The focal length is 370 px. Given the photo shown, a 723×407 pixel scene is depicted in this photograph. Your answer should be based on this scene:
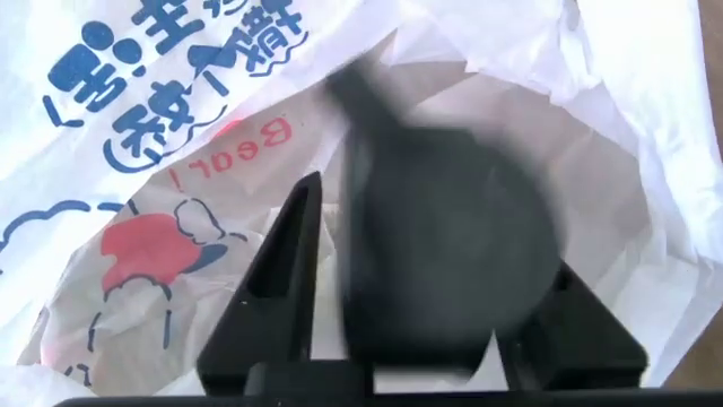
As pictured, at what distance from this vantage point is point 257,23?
161mm

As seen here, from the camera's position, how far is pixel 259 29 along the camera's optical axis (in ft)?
0.534

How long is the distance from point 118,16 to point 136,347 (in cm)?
14.0

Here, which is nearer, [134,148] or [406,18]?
[134,148]

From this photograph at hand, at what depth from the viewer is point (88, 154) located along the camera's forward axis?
0.456 feet

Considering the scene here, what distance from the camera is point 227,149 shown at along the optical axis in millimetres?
198

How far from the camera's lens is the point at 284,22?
16.6 centimetres

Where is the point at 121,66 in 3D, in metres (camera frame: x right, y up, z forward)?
(-0.088, 0.051, 0.136)

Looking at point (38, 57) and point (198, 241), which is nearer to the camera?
point (38, 57)

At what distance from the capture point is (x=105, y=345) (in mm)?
167

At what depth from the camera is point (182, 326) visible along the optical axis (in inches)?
6.85

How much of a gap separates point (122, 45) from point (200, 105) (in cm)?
3.5

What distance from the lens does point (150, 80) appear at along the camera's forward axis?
0.473 feet

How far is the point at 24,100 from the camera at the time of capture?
117mm

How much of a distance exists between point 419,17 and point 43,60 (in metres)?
0.173

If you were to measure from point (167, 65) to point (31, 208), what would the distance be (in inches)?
2.86

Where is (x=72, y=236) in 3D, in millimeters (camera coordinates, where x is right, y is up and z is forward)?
(-116, -14, 148)

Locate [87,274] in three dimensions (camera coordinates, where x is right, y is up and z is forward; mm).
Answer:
(-129, -34, 174)

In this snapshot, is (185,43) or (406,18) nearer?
(185,43)

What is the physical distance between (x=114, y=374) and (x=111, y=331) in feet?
0.062
